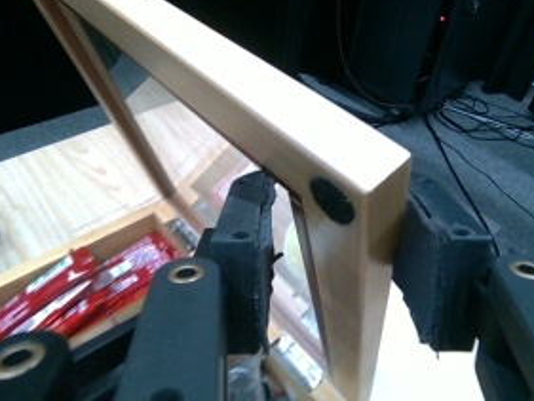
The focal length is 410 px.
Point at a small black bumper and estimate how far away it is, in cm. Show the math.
Pixel: (331, 200)
Edge pixels: (311, 180), (353, 222)
Apparent size = sqrt((353 - 311)^2 + (222 - 180)^2) = 59 px
Physical size ≈ 1.1 cm
Distance = focal length * physical size / apparent size = 410 * 1.1 / 59 = 7.6 cm
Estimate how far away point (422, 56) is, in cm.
153.8
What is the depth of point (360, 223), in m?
0.074
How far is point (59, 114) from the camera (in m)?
1.438
